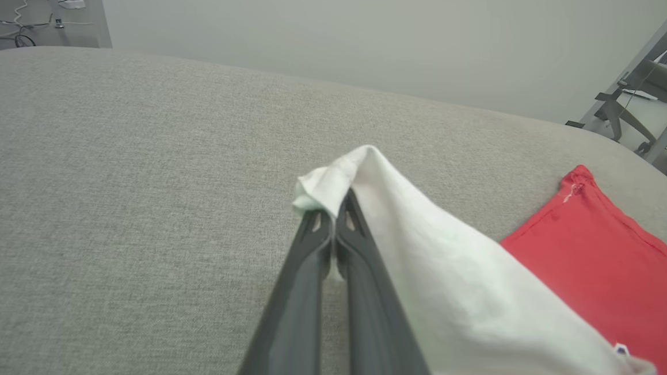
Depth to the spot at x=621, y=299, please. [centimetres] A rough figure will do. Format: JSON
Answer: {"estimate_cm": 22}
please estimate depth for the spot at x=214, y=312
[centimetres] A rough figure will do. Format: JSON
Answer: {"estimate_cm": 15}
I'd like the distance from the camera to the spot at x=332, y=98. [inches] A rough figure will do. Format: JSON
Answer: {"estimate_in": 14}
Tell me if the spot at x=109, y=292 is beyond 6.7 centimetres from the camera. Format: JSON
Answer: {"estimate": true}
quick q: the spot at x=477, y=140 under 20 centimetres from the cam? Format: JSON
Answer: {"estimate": false}
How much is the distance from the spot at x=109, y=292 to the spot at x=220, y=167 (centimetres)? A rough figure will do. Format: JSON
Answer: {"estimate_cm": 11}
